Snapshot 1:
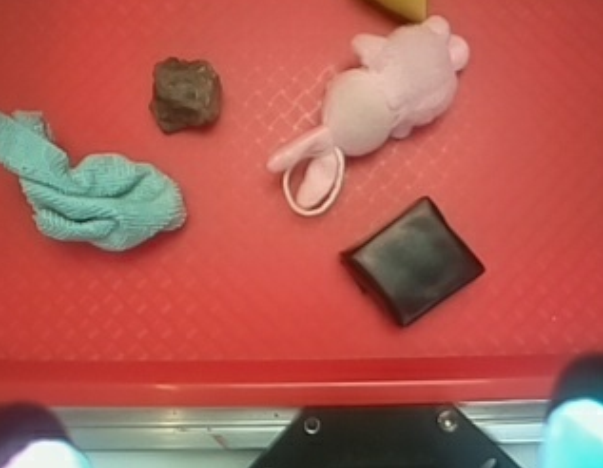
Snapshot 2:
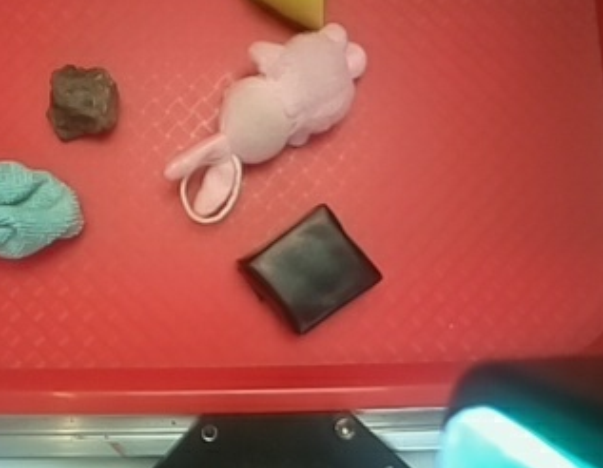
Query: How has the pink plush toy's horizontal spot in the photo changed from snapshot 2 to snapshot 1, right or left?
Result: right
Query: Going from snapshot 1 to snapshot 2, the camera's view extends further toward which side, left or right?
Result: right
